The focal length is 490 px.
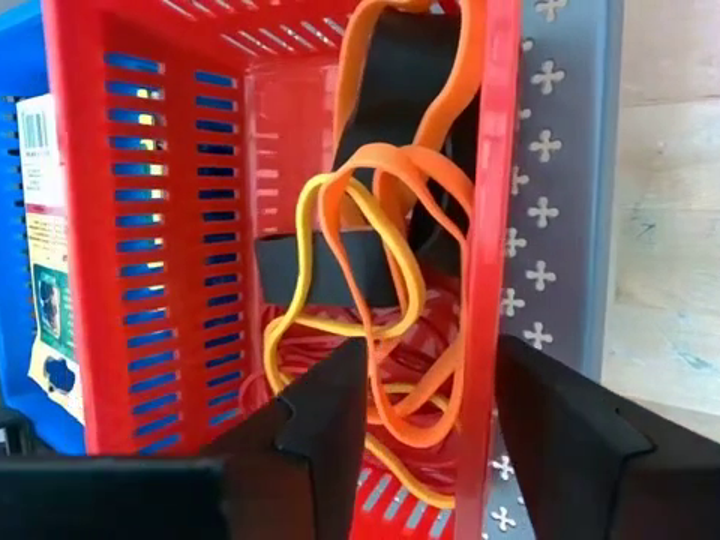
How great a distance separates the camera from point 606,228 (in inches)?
4.21

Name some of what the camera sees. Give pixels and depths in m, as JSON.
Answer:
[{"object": "red slotted plastic basket", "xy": [185, 195], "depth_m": 0.171}]

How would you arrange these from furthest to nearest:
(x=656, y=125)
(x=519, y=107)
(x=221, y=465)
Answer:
(x=656, y=125) → (x=519, y=107) → (x=221, y=465)

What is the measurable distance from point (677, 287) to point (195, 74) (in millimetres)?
219

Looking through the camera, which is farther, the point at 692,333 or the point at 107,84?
the point at 692,333

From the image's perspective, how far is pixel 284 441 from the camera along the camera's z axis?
0.198ft

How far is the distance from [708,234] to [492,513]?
15.7 cm

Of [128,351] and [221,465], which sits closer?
[221,465]

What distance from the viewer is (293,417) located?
6.7 centimetres

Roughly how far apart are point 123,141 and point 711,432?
266 millimetres

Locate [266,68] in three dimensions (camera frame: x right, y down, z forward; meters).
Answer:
(-0.035, -0.076, 0.183)

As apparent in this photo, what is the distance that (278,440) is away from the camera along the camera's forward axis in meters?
0.061

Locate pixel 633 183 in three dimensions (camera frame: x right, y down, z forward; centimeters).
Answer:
(12.6, -4.0, 21.7)

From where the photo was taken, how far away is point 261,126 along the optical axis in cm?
18.7

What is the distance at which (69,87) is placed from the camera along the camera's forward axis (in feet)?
0.448

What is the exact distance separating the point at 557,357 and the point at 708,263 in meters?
0.138

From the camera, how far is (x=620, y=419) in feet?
0.213

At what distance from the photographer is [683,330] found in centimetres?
21.3
